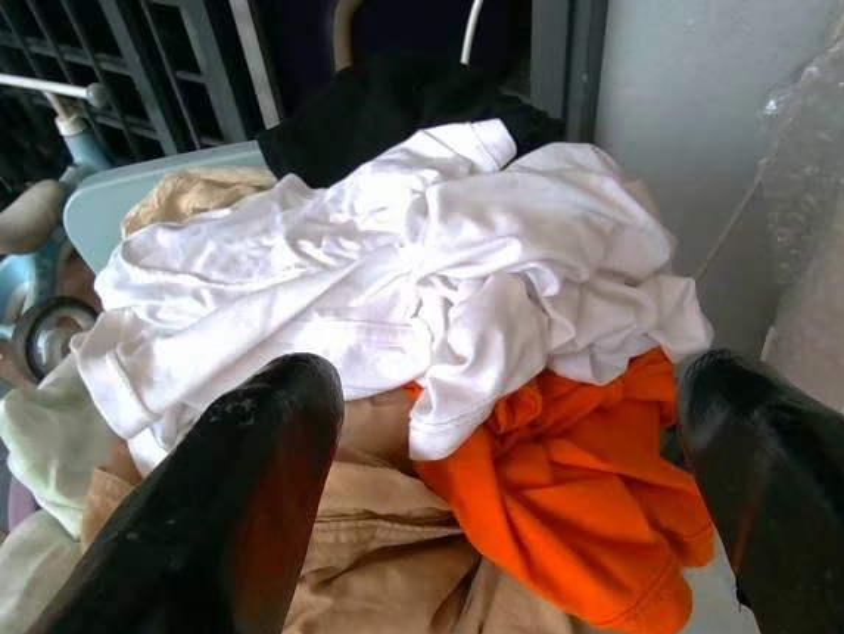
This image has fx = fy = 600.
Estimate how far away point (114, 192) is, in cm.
42.5
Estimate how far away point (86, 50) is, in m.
1.114
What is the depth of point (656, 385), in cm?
30.3
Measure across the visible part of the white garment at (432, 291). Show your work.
Real size ≈ 26.4 cm
Edges: (103, 412), (648, 213)
Size in pixels = √((648 - 103)² + (412 - 213)²) = 580 px
